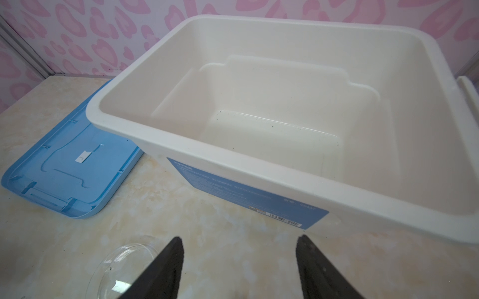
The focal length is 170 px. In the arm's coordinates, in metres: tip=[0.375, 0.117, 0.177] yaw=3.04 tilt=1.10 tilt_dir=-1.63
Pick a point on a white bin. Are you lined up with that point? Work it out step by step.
White bin: pixel (310, 115)
Spot straight below the gripper: (248, 267)
Offset right in the image ≈ 0.130 m
Offset up in the image ≈ 0.222 m
Image right, in the arm's axes = (cos(yaw), sin(yaw)) = (cos(3.04), sin(3.04)) = (-0.995, 0.101)
Image up, in the arm's axes = (-sin(yaw), cos(yaw)) = (-0.101, -0.995)
Move = offset right · image right + offset up · image up = 0.130 · (-0.995, 0.101) + 0.222 · (-0.101, -0.995) = (-0.152, -0.208) m
New position = tip + move = (0.375, 0.117) + (-0.152, -0.208) = (0.223, -0.091) m
Distance to move = √((-0.152)² + (-0.208)²) = 0.258 m
Lined up (within 0.02 m)? 0.258 ≥ 0.02, so no
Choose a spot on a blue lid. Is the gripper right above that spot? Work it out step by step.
Blue lid: pixel (68, 180)
Spot straight below the gripper: (248, 267)
Offset right in the image ≈ -0.340 m
Offset up in the image ≈ 0.137 m
Image right, in the arm's axes = (cos(yaw), sin(yaw)) = (cos(3.04), sin(3.04)) = (-0.995, 0.101)
Image up, in the arm's axes = (-sin(yaw), cos(yaw)) = (-0.101, -0.995)
Move = offset right · image right + offset up · image up = -0.340 · (-0.995, 0.101) + 0.137 · (-0.101, -0.995) = (0.324, -0.171) m
New position = tip + move = (0.375, 0.117) + (0.324, -0.171) = (0.699, -0.054) m
Distance to move = √(0.324² + (-0.171)²) = 0.366 m
Lined up (within 0.02 m)? 0.366 ≥ 0.02, so no
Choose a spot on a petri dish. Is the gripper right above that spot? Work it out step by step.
Petri dish: pixel (127, 262)
Spot straight below the gripper: (248, 267)
Offset right in the image ≈ -0.177 m
Offset up in the image ≈ 0.008 m
Image right, in the arm's axes = (cos(yaw), sin(yaw)) = (cos(3.04), sin(3.04)) = (-0.995, 0.101)
Image up, in the arm's axes = (-sin(yaw), cos(yaw)) = (-0.101, -0.995)
Move = offset right · image right + offset up · image up = -0.177 · (-0.995, 0.101) + 0.008 · (-0.101, -0.995) = (0.175, -0.026) m
New position = tip + move = (0.375, 0.117) + (0.175, -0.026) = (0.550, 0.091) m
Distance to move = √(0.175² + (-0.026)²) = 0.177 m
Lined up (within 0.02 m)? 0.177 ≥ 0.02, so no
